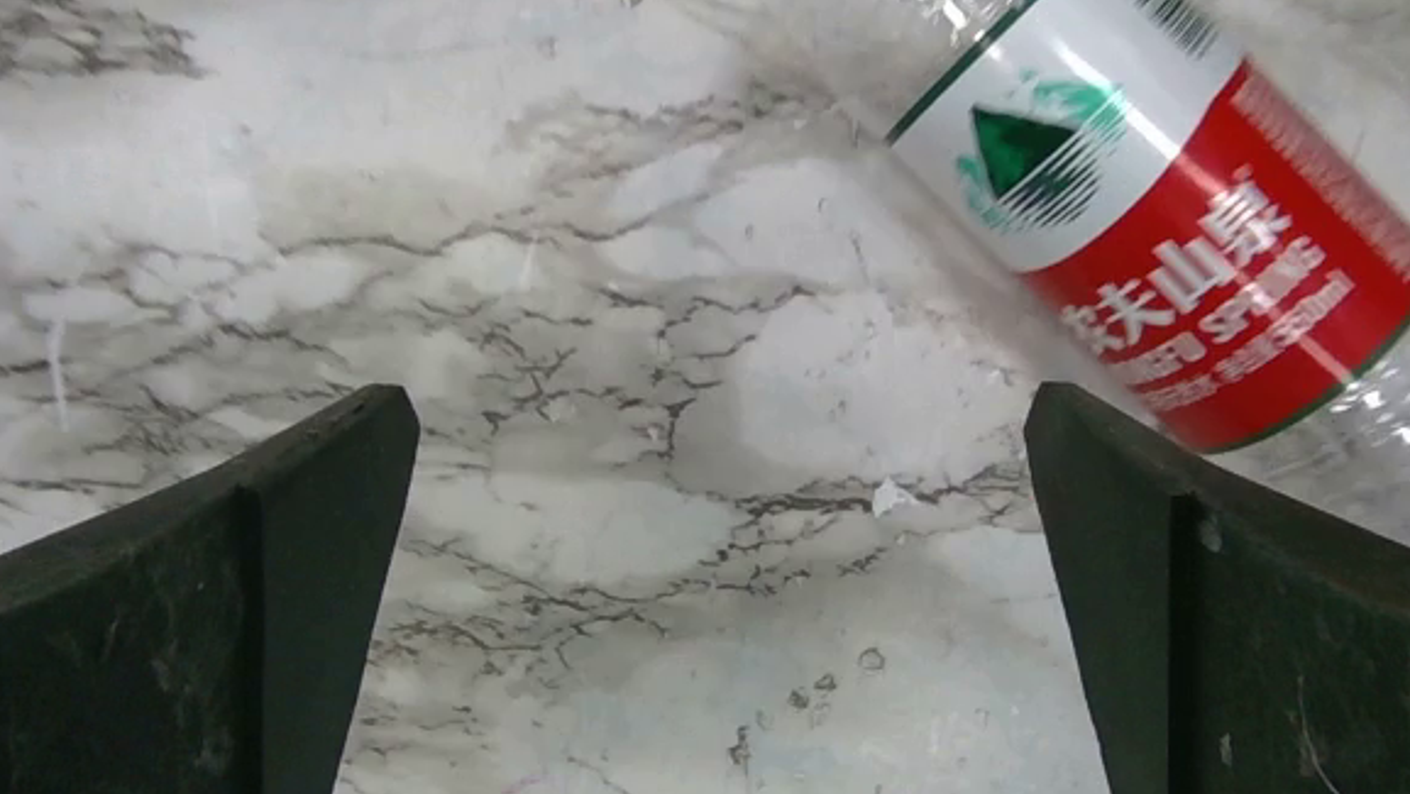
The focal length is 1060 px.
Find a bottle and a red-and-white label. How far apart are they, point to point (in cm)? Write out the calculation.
Bottle: at (1010, 45), depth ≈ 19.2 cm
Red-and-white label: at (1147, 182), depth ≈ 19.0 cm
Gap across the image ≈ 3.5 cm
Depth gap = 19.2 - 19.0 = 0.2 cm
Distance = sqrt(gap across the image^2 + depth gap^2) = sqrt(3.5^2 + 0.2^2) = 3.5 cm
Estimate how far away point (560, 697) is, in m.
0.241
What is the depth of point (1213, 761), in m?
0.092
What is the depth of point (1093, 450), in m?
0.123
